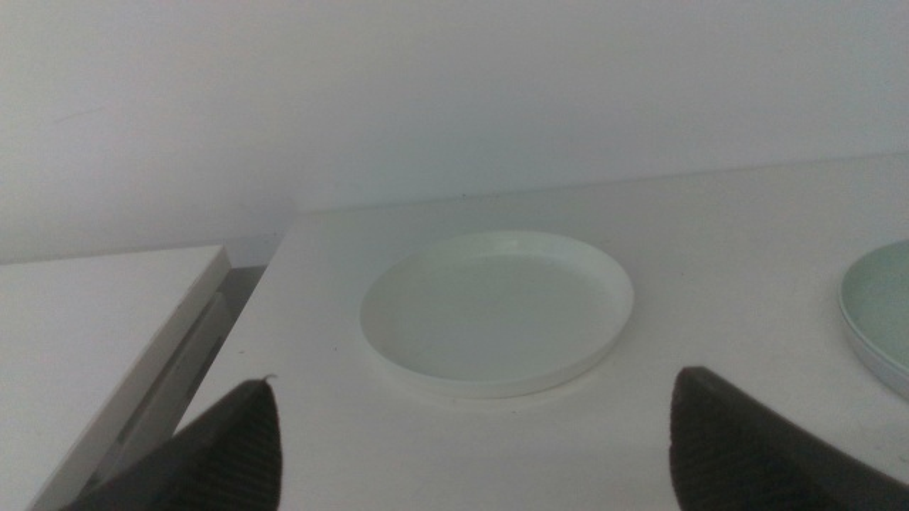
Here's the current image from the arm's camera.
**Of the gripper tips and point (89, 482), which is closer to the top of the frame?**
the gripper tips

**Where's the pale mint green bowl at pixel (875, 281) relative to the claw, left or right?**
right

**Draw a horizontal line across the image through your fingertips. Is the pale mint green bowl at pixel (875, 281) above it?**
yes

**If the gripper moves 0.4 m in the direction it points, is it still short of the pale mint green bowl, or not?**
no

